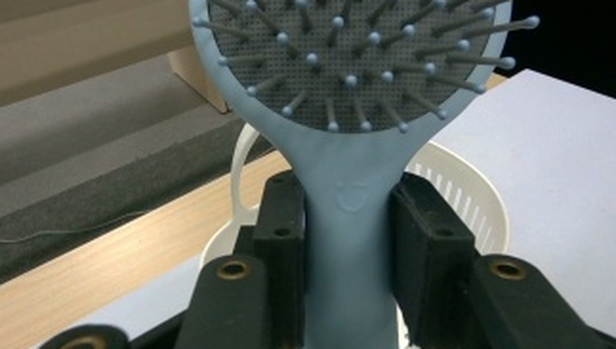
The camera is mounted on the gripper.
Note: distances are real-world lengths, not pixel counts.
the point at [126, 128]–the point at [414, 260] distance: 1924 millimetres
camera-to-point at [189, 143] distance: 1696 millimetres
more remote of the point at [361, 283] and the point at [115, 275]: the point at [115, 275]
camera depth of the point at [414, 260]: 81 millimetres
depth order the point at [487, 203] vs the point at [126, 128] - farther: the point at [126, 128]
